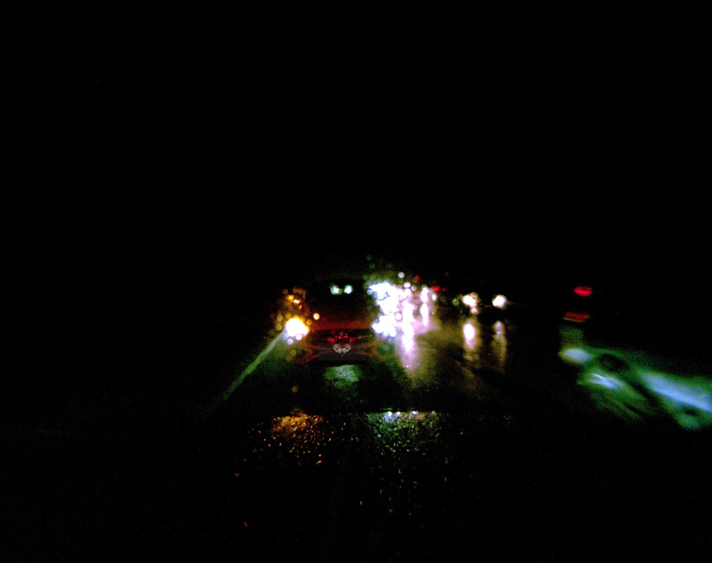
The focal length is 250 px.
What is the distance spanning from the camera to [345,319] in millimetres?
4264

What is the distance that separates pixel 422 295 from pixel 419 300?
0.51m

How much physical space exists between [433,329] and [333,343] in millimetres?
4672

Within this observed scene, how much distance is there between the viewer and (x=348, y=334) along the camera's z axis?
12.5 feet

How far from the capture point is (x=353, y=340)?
3.75 meters

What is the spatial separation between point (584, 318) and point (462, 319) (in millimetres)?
8682

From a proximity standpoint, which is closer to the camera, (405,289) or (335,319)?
(335,319)

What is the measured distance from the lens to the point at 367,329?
4.00m

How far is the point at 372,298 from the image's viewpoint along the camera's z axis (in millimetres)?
5382

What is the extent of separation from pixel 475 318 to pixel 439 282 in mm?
58038

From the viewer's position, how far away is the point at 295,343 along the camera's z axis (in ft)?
13.3

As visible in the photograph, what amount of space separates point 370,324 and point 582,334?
104 inches

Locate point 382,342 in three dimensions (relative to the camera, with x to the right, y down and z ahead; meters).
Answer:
(0.41, 0.94, 4.09)

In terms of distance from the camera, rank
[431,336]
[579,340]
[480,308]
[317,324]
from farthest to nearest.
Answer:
[480,308]
[431,336]
[317,324]
[579,340]

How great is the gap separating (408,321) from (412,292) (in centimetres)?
1287

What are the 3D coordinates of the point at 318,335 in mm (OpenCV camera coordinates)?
(-587, 774, 3781)

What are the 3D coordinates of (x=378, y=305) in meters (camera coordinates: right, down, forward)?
(0.39, 0.39, 4.61)

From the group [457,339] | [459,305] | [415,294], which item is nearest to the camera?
[457,339]

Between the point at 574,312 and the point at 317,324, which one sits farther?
the point at 317,324

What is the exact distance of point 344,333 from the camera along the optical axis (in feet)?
12.5

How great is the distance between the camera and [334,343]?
3766 mm

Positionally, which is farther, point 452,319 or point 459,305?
point 459,305

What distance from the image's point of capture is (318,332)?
3.85 m
